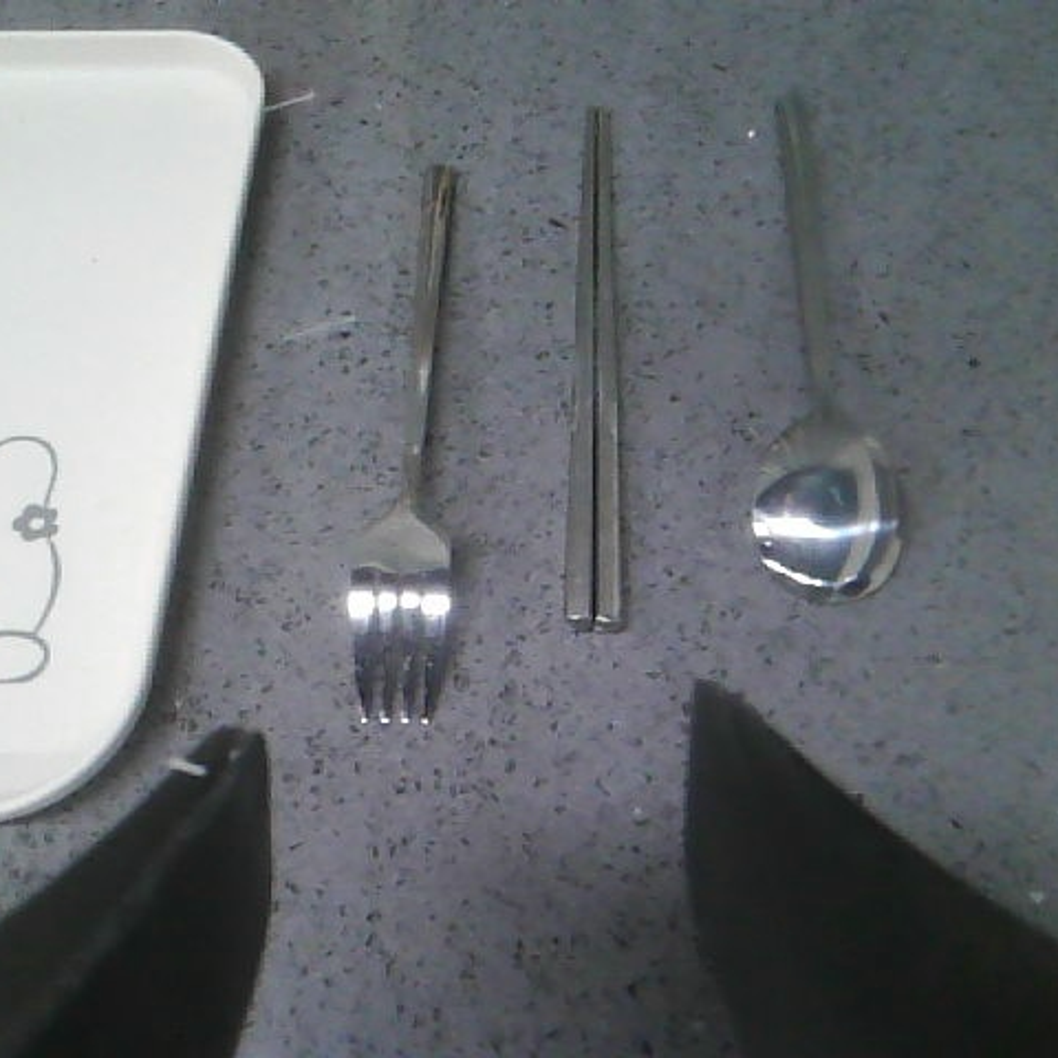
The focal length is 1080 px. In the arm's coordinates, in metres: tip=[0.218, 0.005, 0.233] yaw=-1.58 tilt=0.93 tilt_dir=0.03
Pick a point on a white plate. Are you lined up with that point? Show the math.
White plate: at (1, 210)
Going straight down, the gripper lands at: (531, 995)
Gap right in the picture ≈ -0.155 m
Gap up in the picture ≈ 0.230 m
Picture right, in the arm's axes = (cos(yaw), sin(yaw)) = (cos(-1.58), sin(-1.58)) = (-0.009, -1.000)
Picture up, in the arm's axes = (-sin(yaw), cos(yaw)) = (1.000, -0.009)
Move = gap right · picture right + gap up · picture up = -0.155 · (-0.009, -1.000) + 0.230 · (1.000, -0.009) = (0.231, 0.153) m
Target = tip + move = (0.218, 0.005) + (0.231, 0.153) = (0.449, 0.158) m
Length of the move = √(0.231² + 0.153²) = 0.277 m
Lined up (within 0.02 m)? 0.277 ≥ 0.02, so no
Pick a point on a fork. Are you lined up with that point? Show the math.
Fork: at (397, 596)
Going straight down, the gripper lands at: (531, 995)
Gap right in the picture ≈ -0.029 m
Gap up in the picture ≈ 0.090 m
Picture right, in the arm's axes = (cos(yaw), sin(yaw)) = (cos(-1.58), sin(-1.58)) = (-0.009, -1.000)
Picture up, in the arm's axes = (-sin(yaw), cos(yaw)) = (1.000, -0.009)
Move = gap right · picture right + gap up · picture up = -0.029 · (-0.009, -1.000) + 0.090 · (1.000, -0.009) = (0.090, 0.028) m
Target = tip + move = (0.218, 0.005) + (0.090, 0.028) = (0.308, 0.033) m
Length of the move = √(0.090² + 0.028²) = 0.094 m
Lined up (within 0.02 m)? 0.094 ≥ 0.02, so no
